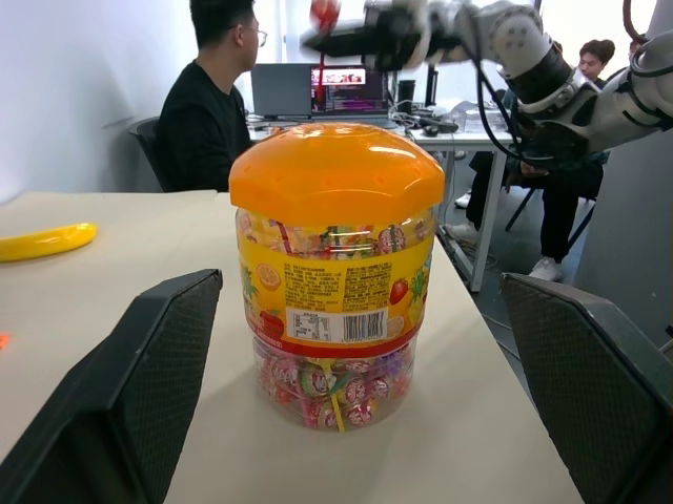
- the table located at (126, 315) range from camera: 70mm
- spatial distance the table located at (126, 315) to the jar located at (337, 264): 166mm
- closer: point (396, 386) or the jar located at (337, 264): the jar located at (337, 264)
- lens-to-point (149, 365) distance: 63mm
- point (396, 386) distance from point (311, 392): 59mm
